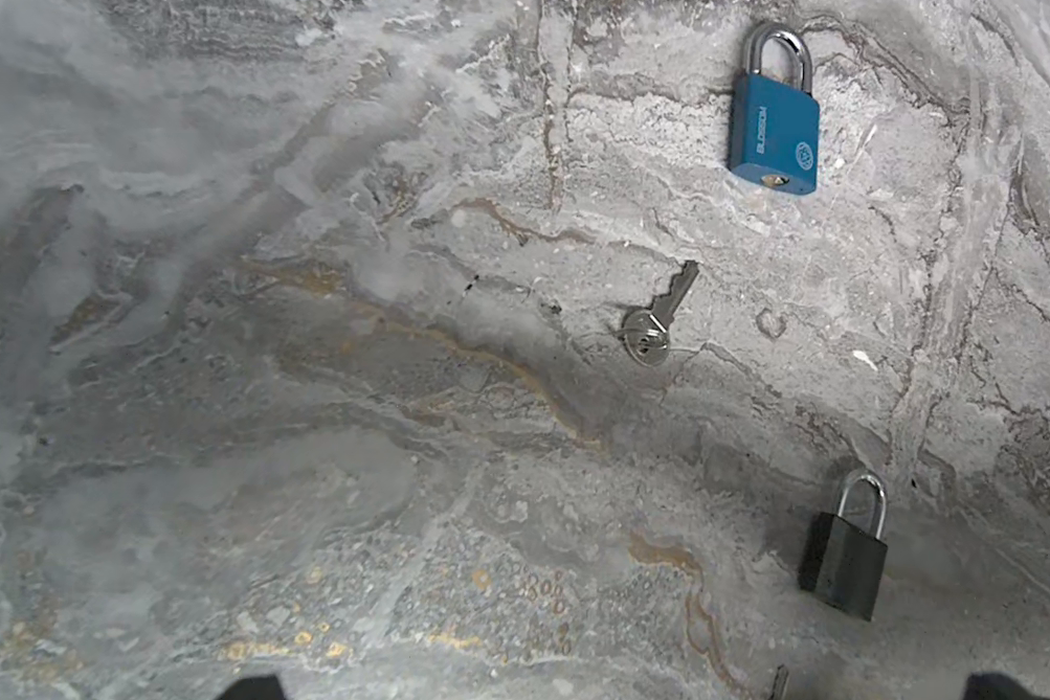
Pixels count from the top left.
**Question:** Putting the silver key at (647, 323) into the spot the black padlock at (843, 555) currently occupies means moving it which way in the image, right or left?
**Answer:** right

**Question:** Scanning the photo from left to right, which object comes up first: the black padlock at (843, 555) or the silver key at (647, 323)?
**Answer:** the silver key

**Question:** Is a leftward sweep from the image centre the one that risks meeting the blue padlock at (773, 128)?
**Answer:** no

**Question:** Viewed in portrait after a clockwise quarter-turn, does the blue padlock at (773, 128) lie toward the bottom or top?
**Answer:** bottom

